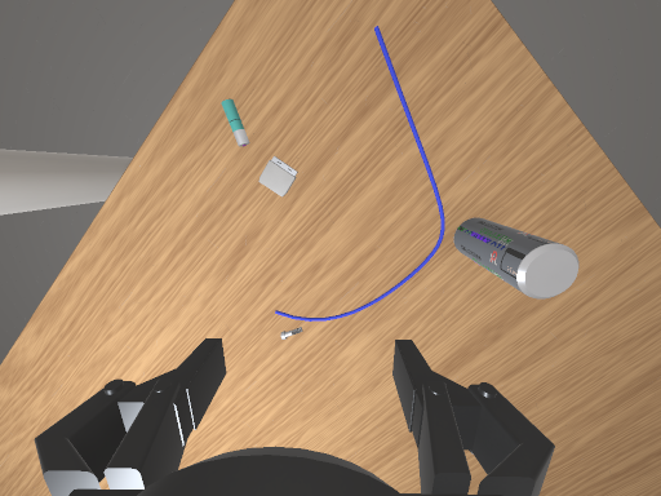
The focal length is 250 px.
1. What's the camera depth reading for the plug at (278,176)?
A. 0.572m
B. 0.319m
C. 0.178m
B. 0.319m
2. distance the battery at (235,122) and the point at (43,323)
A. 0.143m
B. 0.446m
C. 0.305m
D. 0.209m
B. 0.446m
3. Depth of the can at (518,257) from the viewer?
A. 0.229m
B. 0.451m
A. 0.229m
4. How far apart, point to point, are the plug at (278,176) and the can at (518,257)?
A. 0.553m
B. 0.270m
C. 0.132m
B. 0.270m
